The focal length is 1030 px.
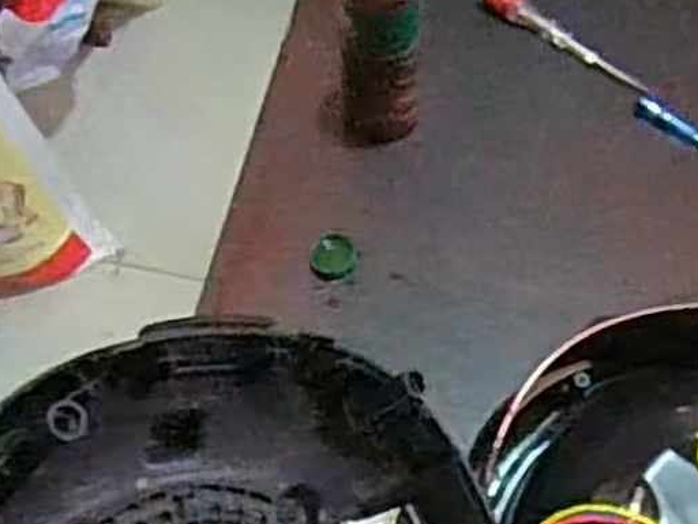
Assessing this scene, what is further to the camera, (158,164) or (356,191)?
(158,164)

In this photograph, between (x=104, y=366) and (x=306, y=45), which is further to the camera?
(x=306, y=45)

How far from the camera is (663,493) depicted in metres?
0.47

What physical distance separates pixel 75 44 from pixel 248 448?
1.44 metres

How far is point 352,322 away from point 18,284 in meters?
0.92

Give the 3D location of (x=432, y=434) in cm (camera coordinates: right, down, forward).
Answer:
(3.8, 7.8, 47.3)

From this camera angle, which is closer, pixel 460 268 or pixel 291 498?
pixel 291 498

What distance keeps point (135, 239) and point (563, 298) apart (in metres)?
1.22

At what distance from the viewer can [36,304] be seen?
1571mm

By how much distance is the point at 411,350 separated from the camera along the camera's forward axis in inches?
29.36

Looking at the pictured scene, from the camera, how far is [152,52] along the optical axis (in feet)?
5.83

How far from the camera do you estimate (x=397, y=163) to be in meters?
0.78

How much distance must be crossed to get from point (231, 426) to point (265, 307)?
0.30 m

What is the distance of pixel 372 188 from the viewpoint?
77.7 cm

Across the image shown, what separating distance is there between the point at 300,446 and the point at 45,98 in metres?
1.43

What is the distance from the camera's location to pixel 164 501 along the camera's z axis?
43.0 centimetres

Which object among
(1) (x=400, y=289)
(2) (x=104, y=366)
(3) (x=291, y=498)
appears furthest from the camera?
(1) (x=400, y=289)

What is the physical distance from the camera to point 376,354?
29.28 inches

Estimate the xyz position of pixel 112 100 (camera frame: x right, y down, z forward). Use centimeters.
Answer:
(-41.2, -28.3, 181.6)

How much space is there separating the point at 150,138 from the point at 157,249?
0.19 meters

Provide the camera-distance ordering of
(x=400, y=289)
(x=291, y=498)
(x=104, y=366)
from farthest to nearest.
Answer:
(x=400, y=289) → (x=291, y=498) → (x=104, y=366)

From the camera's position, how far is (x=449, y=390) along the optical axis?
73.6 cm

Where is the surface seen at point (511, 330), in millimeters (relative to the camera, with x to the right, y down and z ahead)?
(118, 49, 744)
